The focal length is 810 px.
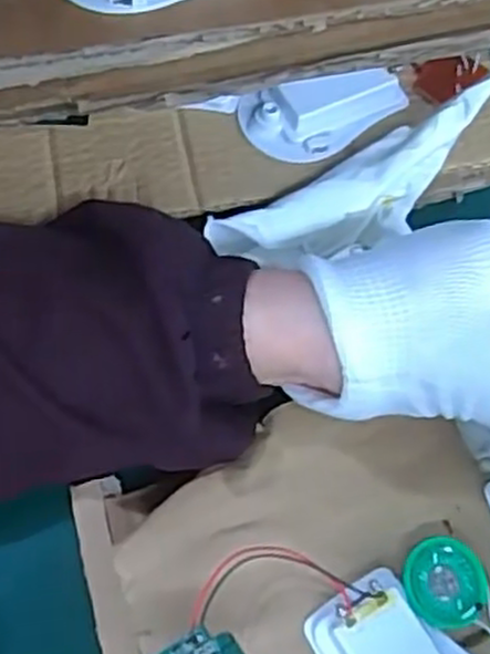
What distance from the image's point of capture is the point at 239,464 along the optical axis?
0.31m

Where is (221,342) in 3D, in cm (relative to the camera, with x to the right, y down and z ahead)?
(-0.8, 0.4, 27.8)

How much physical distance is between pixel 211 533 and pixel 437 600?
0.08 m

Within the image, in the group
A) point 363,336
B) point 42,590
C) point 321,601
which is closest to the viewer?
point 363,336

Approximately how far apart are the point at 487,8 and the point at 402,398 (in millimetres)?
179

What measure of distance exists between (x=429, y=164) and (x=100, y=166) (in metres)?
0.15

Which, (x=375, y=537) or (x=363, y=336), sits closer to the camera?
(x=363, y=336)

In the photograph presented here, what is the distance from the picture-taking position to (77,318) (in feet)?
0.90

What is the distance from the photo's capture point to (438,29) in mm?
333

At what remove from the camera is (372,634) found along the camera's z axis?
10.79 inches

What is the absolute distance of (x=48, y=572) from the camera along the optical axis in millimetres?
329

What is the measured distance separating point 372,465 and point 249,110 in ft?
0.56

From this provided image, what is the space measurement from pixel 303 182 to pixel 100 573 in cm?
18.0

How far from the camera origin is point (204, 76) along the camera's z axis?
0.32m

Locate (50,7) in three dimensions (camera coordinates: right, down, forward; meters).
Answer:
(-0.074, -0.122, 0.298)

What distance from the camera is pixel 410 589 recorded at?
290 millimetres

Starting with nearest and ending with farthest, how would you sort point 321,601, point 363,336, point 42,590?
point 363,336
point 321,601
point 42,590

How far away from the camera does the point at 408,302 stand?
0.27 meters

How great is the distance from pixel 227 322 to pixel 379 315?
5.1cm

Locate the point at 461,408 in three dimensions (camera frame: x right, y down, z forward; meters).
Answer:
(0.071, 0.026, 0.272)

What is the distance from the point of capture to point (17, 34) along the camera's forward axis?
0.29 meters
